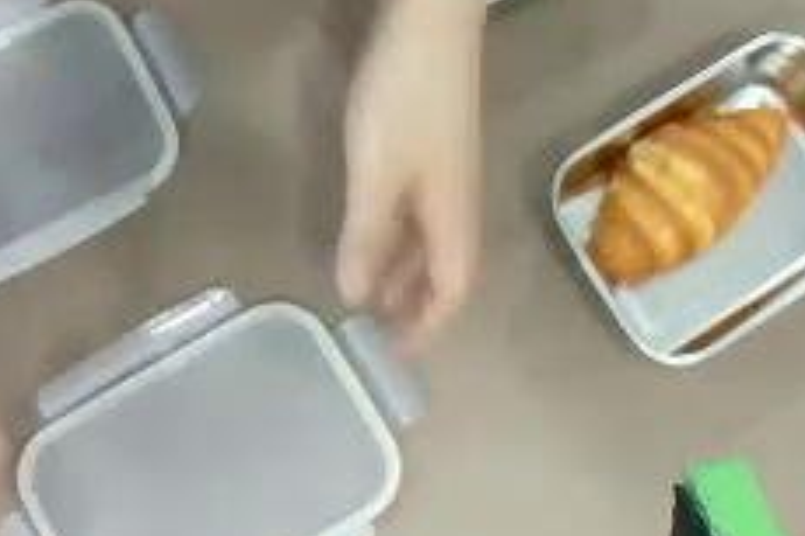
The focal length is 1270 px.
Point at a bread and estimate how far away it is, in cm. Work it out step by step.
Pixel: (687, 180)
Opposite edges: (641, 140), (730, 230)
Size in the image = √((730 - 641)² + (230 - 140)²) = 127 px
Physical size ≈ 6.9 cm
Depth = focal length × physical size / size in the image = 1270 × 6.9 / 127 = 69.0 cm
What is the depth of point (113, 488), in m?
0.660
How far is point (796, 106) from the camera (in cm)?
70.7
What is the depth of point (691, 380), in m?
0.675
